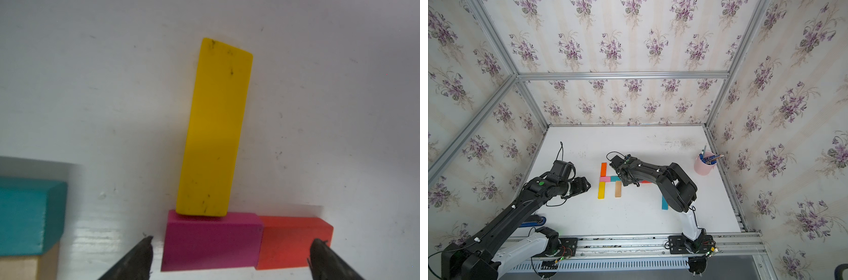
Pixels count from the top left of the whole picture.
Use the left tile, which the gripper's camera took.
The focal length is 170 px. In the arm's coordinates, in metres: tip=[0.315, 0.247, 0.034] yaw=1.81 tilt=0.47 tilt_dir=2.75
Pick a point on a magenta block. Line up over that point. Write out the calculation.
Magenta block: pixel (211, 242)
Where the gripper would land: (228, 235)
Offset right in the picture ≈ -0.011 m
Offset up in the picture ≈ -0.002 m
Picture right, in the arm's axes = (cos(yaw), sin(yaw)) = (cos(1.81), sin(1.81)) = (-0.237, 0.972)
Picture up, in the arm's axes = (-sin(yaw), cos(yaw)) = (-0.972, -0.237)
Move = offset right · picture right + offset up · picture up = -0.011 · (-0.237, 0.972) + (-0.002) · (-0.972, -0.237) = (0.005, -0.010) m
Target = tip + move = (0.315, 0.247) + (0.005, -0.010) = (0.320, 0.237) m
Distance to move = √(0.005² + (-0.010)²) = 0.011 m
Already lined up (within 0.02 m)? 0.011 < 0.02, so yes
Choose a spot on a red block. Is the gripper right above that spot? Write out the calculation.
Red block: pixel (285, 245)
Where the gripper would land: (228, 235)
Offset right in the picture ≈ 0.043 m
Offset up in the picture ≈ -0.014 m
Picture right, in the arm's axes = (cos(yaw), sin(yaw)) = (cos(1.81), sin(1.81)) = (-0.237, 0.972)
Picture up, in the arm's axes = (-sin(yaw), cos(yaw)) = (-0.972, -0.237)
Move = offset right · picture right + offset up · picture up = 0.043 · (-0.237, 0.972) + (-0.014) · (-0.972, -0.237) = (0.003, 0.045) m
Target = tip + move = (0.315, 0.247) + (0.003, 0.045) = (0.318, 0.292) m
Distance to move = √(0.003² + 0.045²) = 0.045 m
Lined up (within 0.02 m)? 0.045 ≥ 0.02, so no
